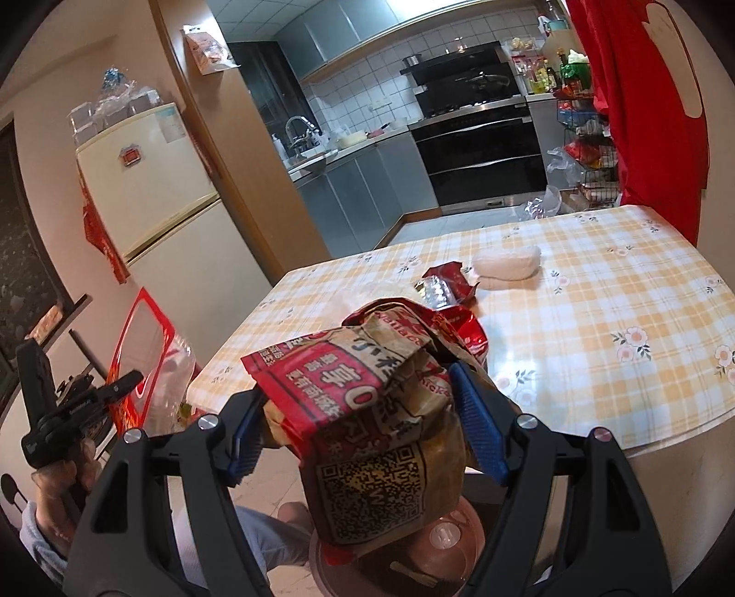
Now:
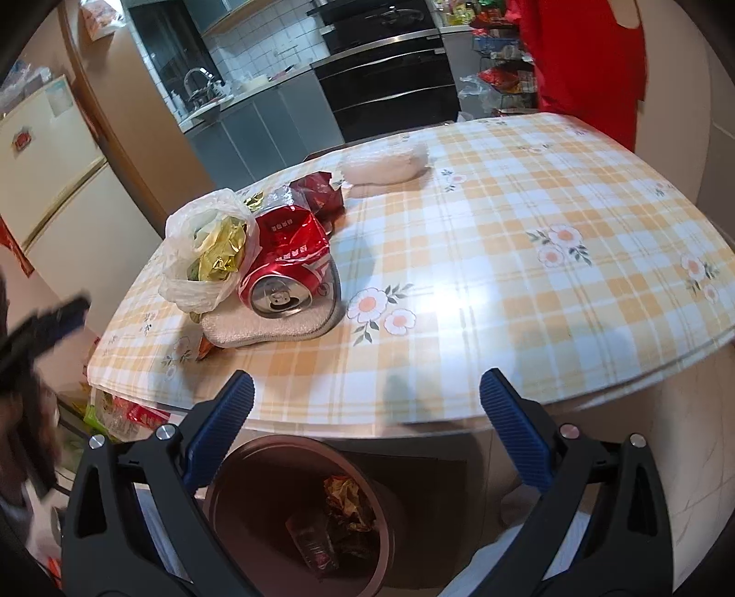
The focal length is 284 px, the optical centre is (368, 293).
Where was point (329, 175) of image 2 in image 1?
[460, 264]
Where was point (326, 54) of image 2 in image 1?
[421, 115]
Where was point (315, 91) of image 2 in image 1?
[412, 153]
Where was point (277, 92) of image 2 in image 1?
[376, 150]
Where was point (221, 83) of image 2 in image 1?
[318, 132]
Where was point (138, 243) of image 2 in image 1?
[245, 280]
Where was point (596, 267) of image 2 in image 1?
[654, 361]
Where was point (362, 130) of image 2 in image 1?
[453, 193]
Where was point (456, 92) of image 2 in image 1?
[543, 164]
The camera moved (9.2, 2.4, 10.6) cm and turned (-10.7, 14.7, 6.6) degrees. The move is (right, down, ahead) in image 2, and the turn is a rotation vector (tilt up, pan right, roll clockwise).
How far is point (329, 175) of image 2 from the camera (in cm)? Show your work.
Same point in image 1: (460, 264)
Lens distortion: too large to triangulate
Estimated depth ~ 42.6 cm
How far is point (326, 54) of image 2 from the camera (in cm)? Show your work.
Same point in image 1: (421, 115)
Lens distortion: too large to triangulate
Estimated depth ~ 175.4 cm
